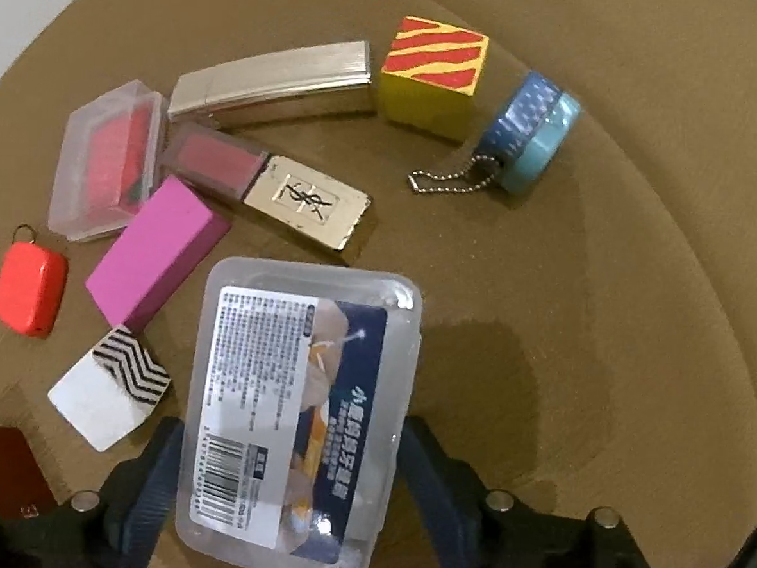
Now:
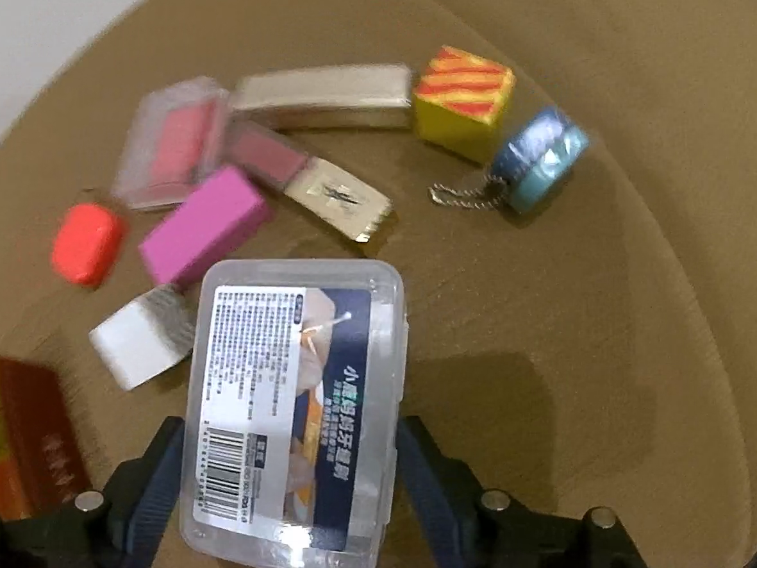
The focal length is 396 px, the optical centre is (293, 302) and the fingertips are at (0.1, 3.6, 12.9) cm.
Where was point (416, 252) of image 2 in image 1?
[404, 252]
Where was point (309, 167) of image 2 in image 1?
[270, 169]
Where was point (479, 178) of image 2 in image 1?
[462, 159]
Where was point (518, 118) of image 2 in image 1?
[500, 88]
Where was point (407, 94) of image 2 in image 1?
[370, 73]
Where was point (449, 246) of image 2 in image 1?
[442, 241]
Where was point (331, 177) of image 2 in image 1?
[296, 177]
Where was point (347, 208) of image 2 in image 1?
[320, 211]
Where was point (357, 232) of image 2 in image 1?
[336, 238]
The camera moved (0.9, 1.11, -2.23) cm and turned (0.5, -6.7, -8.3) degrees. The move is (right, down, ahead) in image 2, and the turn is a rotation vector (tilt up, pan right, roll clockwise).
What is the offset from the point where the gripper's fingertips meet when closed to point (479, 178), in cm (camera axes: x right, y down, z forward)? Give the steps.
In image 1: (462, 159)
Lens distortion: large, but it has little effect on this depth
Corrected for the turn = (462, 159) rotated by (-0.5, 6.7, 8.3) degrees = (540, 185)
Parallax in x = 540 - 479 = 61 px
Pixels from centre = 540 - 293 = 247 px
Depth = (focal length * move right - pixels from centre * move ahead) / parallax = (396 * 0.9 - 247 * (-2.23)) / 61 = (356.4 - (-550.81)) / 61 = 907.21 / 61 = 14.9 cm
Right of the camera: about 7.9 cm
Down from the camera: about -5.3 cm
Offset = (right, down, depth) - fingertips = (7.9, -5.3, 14.9) - (0.1, 3.6, 12.9) = (7.8, -8.9, 2.0) cm
Would the fingertips close on that exact spot? no
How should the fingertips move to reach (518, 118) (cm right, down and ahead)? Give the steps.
In image 1: (500, 88)
Lens distortion: large, but it has little effect on this depth
Corrected for the turn = (500, 88) rotated by (-0.5, 6.7, 8.3) degrees = (594, 114)
Parallax in x = 594 - 518 = 76 px
Pixels from centre = 594 - 293 = 301 px
Depth = (focal length * move right - pixels from centre * move ahead) / parallax = (396 * 0.9 - 301 * (-2.23)) / 76 = (356.4 - (-671.23)) / 76 = 1027.63 / 76 = 13.5 cm
Right of the camera: about 9.5 cm
Down from the camera: about -7.8 cm
Offset = (right, down, depth) - fingertips = (9.5, -7.8, 13.5) - (0.1, 3.6, 12.9) = (9.4, -11.4, 0.6) cm
Would the fingertips close on that exact spot? no
